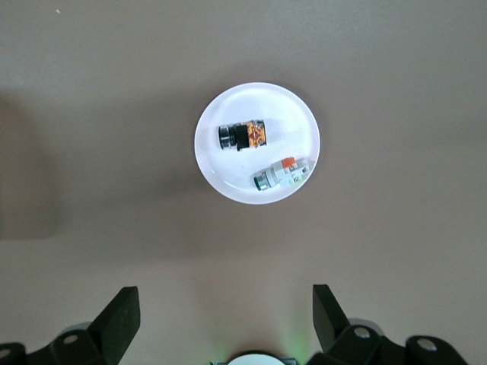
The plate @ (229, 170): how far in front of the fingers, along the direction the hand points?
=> 31.0 centimetres
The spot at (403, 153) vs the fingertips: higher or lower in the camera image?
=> higher
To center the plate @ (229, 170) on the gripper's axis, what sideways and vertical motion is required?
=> 1.1 centimetres to the left, 4.5 centimetres up
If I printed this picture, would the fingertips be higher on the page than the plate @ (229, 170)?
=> no
